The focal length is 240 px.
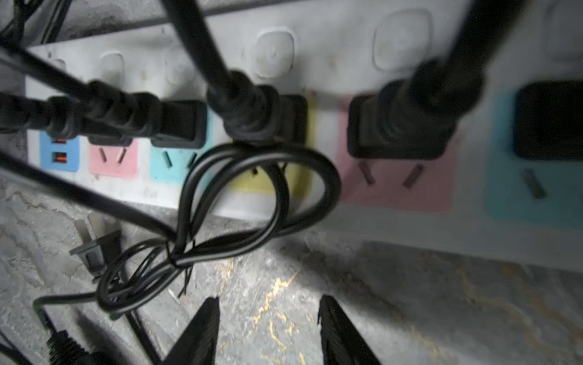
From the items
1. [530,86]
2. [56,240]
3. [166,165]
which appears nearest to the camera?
[530,86]

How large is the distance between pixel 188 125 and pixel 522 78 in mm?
104

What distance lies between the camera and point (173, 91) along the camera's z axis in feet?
0.318

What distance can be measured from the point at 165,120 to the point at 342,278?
10.0cm

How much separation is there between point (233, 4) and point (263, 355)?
0.176 m

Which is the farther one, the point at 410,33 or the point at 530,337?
the point at 530,337

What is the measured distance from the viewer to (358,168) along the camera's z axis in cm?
8.1

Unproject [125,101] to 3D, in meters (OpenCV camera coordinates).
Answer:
(-0.050, -0.023, 0.066)

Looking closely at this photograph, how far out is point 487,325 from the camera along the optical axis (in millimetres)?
103

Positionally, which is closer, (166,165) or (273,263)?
(166,165)

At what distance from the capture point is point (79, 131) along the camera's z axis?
0.086 metres

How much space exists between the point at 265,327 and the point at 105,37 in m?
0.159

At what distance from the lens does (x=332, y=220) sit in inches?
3.34

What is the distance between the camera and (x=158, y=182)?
10.2 centimetres

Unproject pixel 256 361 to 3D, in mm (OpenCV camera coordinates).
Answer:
(-20, 93, 131)

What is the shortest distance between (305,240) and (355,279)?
0.093 feet

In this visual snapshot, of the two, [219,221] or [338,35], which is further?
[219,221]

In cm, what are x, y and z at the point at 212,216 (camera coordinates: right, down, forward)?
(-4.6, 1.8, 13.1)

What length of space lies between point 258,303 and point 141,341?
0.301 ft

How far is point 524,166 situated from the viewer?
0.232 ft

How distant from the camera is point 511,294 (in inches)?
3.94

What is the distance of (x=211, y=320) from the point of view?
77mm

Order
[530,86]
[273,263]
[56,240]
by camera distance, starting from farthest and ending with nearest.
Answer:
[56,240]
[273,263]
[530,86]
